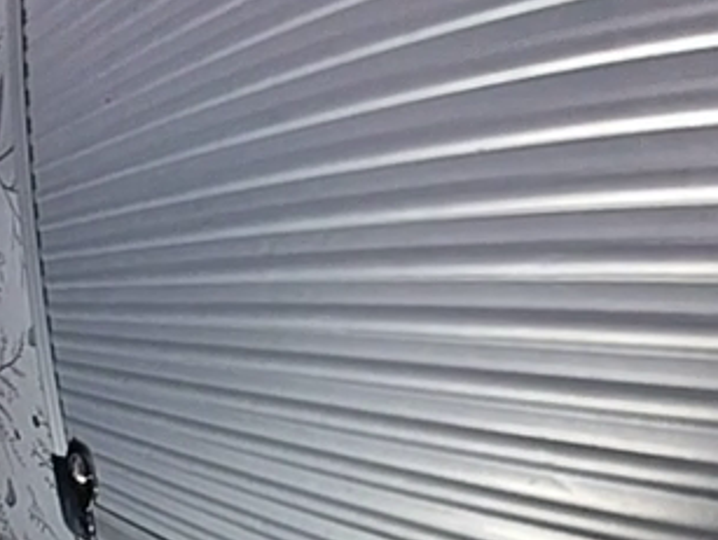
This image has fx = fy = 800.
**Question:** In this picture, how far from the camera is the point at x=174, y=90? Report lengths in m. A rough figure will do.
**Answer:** 0.09 m

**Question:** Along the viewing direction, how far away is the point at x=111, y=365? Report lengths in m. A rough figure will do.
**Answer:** 0.11 m

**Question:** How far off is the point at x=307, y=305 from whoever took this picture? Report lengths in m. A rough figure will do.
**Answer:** 0.08 m

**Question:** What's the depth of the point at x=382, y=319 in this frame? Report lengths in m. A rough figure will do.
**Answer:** 0.07 m

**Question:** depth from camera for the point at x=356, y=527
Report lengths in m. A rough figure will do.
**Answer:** 0.07 m

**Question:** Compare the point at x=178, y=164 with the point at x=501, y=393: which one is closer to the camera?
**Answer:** the point at x=501, y=393

